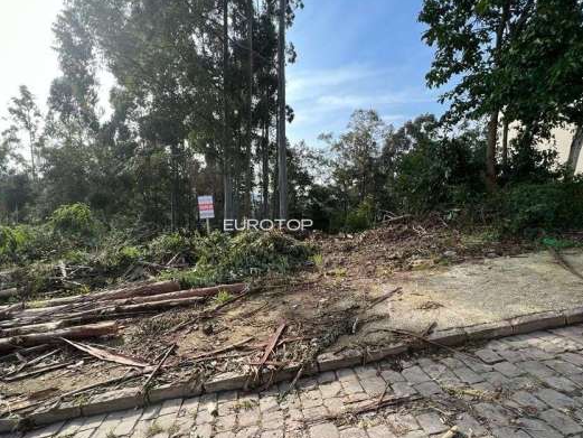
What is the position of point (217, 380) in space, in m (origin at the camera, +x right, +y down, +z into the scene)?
(-0.60, 1.30, 2.36)

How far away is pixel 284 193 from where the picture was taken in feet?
31.6

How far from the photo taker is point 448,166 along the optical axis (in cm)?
849

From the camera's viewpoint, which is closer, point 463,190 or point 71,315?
point 71,315

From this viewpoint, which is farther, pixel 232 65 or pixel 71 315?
pixel 232 65

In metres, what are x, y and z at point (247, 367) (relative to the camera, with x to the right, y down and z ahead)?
(-0.38, 1.26, 2.49)

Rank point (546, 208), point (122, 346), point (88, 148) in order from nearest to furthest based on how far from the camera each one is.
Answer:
point (122, 346) → point (546, 208) → point (88, 148)

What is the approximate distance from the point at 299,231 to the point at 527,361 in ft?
21.7

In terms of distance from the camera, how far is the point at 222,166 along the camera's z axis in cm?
1282

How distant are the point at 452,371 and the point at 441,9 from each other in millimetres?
8714

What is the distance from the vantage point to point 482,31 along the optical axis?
25.5 feet

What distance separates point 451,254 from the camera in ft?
18.0

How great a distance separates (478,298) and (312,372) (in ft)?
7.37

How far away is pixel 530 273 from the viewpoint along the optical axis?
14.1 feet

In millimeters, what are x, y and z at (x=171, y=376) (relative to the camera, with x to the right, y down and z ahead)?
(-1020, 1338, 2446)

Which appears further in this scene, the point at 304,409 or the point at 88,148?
the point at 88,148

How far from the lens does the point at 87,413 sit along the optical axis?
7.22 ft

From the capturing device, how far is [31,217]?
15441 mm

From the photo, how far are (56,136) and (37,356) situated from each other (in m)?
19.4

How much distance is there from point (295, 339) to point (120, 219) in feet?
47.6

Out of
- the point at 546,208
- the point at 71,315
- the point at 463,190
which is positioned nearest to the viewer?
the point at 71,315

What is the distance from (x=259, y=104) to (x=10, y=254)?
976cm

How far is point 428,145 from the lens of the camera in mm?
8895
